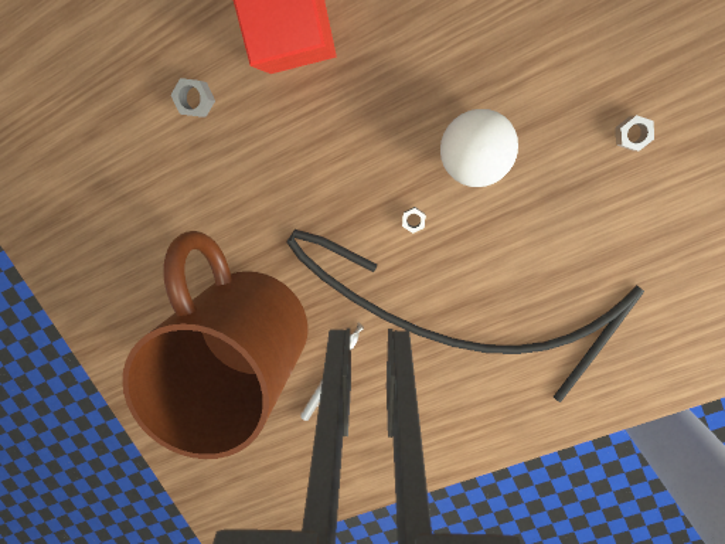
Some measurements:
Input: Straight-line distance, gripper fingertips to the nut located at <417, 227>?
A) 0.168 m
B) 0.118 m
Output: A
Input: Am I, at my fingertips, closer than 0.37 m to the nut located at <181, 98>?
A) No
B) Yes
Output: B
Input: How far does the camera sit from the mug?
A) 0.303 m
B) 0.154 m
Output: A
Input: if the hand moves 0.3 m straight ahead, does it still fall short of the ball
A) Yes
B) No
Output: B
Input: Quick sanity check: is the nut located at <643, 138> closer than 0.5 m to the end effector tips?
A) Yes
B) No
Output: A
